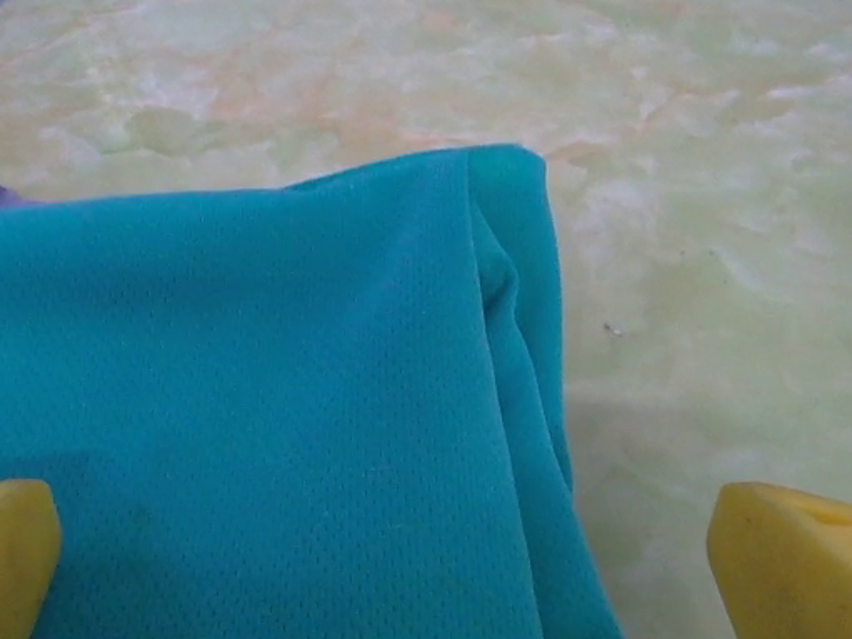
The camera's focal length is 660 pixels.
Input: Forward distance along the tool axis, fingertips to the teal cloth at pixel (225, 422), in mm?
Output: About 16 millimeters
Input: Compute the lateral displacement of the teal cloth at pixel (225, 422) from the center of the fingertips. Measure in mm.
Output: 27 millimeters to the left
